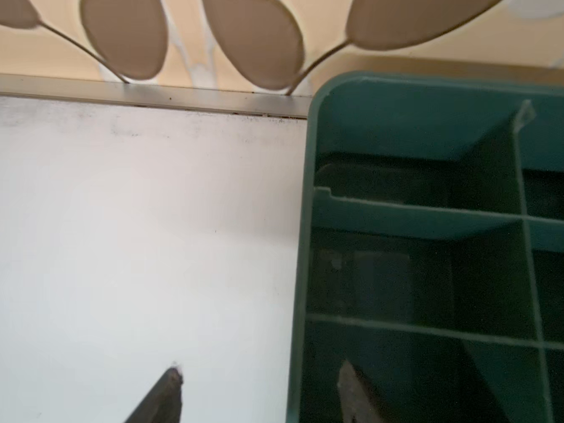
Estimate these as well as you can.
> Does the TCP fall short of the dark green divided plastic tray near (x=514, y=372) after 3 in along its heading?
No.
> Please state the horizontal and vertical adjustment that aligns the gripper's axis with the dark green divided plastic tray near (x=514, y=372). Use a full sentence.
Aligning the claw with the dark green divided plastic tray near (x=514, y=372) in the end effector's frame takes 5 in right and 2 in down.
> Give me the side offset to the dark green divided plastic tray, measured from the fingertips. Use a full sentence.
The lateral offset of the dark green divided plastic tray from the gripper fingertips is 5 in right.
